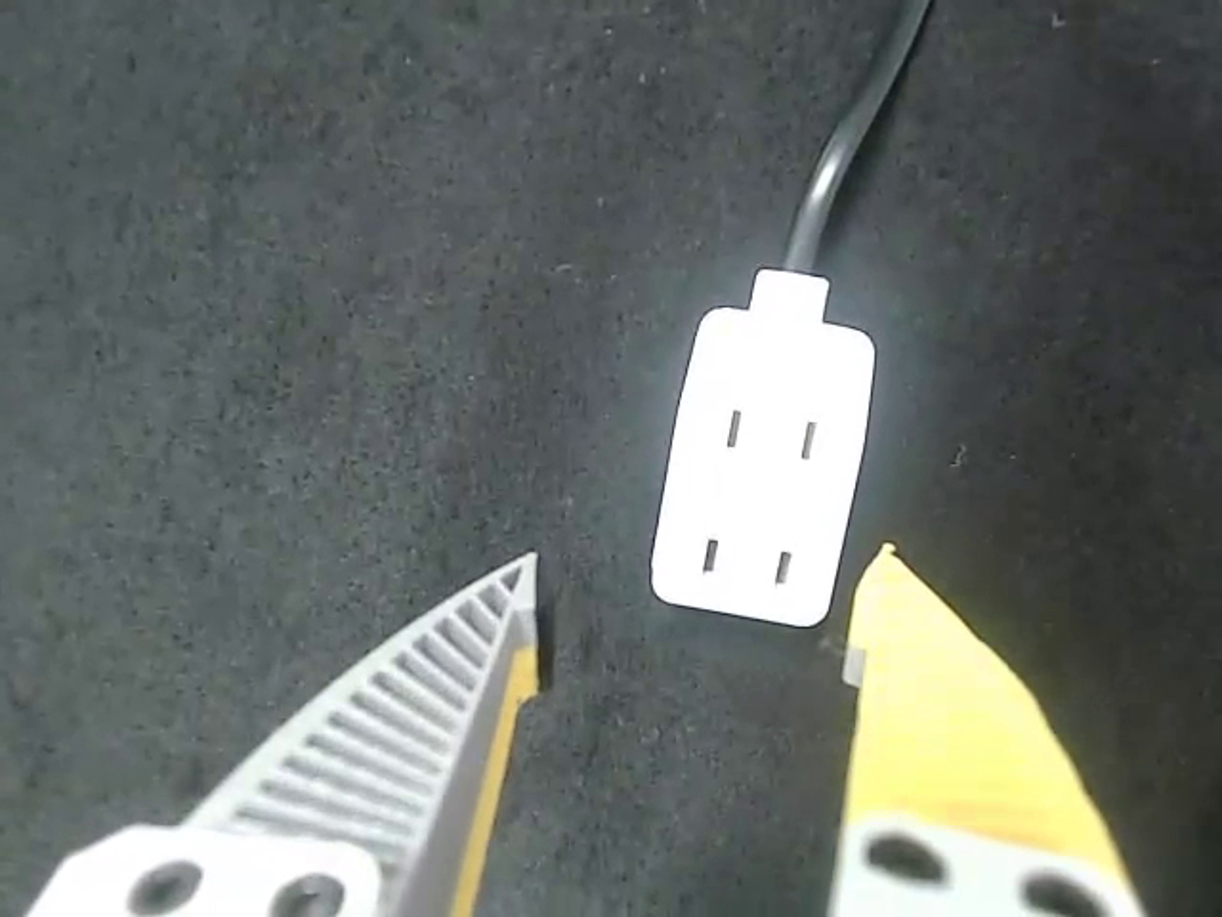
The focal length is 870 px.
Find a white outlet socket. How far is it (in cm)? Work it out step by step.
Location: (764, 469)
Edge pixels: (737, 614), (798, 273)
Size in pixels = √((798 - 737)² + (614 - 273)²) = 346 px
Real size ≈ 5.6 cm
Depth = focal length · real size / size in pixels = 870 · 5.6 / 346 = 14.1 cm
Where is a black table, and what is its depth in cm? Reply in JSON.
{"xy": [289, 287], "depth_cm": 15.4}
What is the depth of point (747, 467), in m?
0.136
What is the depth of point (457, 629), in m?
0.109
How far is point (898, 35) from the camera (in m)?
0.145
